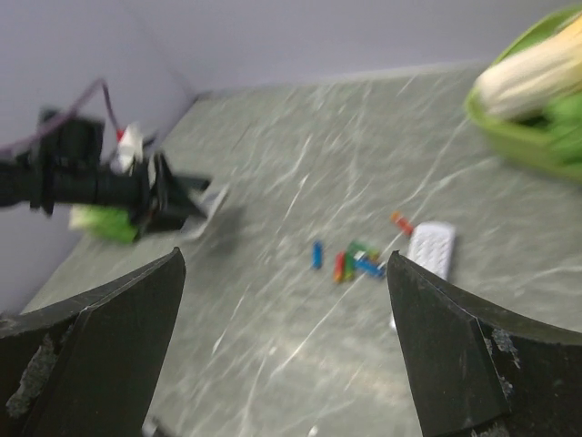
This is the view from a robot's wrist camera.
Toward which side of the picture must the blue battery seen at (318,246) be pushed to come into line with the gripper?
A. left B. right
A. left

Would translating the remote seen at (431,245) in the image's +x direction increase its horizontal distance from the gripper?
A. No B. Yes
B. Yes

